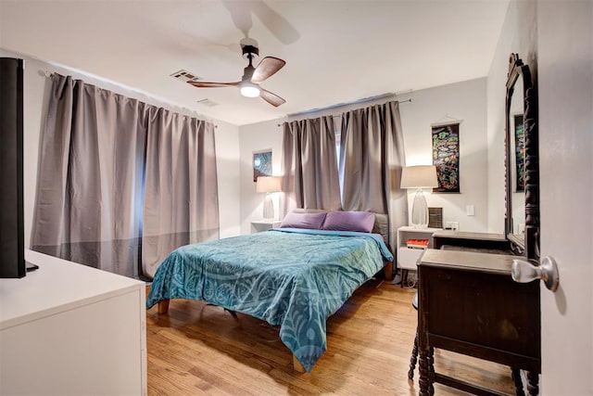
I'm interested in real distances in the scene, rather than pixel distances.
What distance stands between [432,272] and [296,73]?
257cm

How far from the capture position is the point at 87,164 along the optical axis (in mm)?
3055

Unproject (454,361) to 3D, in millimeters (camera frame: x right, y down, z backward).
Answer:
(1046, 1080, -1778)

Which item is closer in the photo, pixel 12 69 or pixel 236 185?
pixel 12 69

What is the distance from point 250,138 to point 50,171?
2951mm

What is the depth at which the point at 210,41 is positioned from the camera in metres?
2.38

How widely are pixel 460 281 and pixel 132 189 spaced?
3.67 meters

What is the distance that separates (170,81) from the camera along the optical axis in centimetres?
321

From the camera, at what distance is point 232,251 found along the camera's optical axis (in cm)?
234

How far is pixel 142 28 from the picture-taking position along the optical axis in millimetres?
2205

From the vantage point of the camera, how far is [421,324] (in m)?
1.22

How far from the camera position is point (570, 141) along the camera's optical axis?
1.64ft

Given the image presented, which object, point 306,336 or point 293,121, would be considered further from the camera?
point 293,121

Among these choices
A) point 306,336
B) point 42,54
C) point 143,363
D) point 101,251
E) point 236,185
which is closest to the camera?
point 143,363

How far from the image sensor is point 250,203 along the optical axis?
5.07 meters

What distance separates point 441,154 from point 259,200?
9.89ft

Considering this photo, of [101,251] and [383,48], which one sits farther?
[101,251]

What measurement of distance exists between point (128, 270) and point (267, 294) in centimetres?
247

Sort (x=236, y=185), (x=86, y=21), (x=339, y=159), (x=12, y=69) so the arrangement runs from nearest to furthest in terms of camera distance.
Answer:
(x=12, y=69) < (x=86, y=21) < (x=339, y=159) < (x=236, y=185)

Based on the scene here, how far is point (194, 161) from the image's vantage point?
420cm

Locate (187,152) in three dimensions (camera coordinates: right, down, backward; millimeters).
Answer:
(-1672, -697, -4125)

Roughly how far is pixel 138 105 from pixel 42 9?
157 cm

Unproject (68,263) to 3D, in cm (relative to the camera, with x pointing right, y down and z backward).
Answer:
(-112, 32, -132)
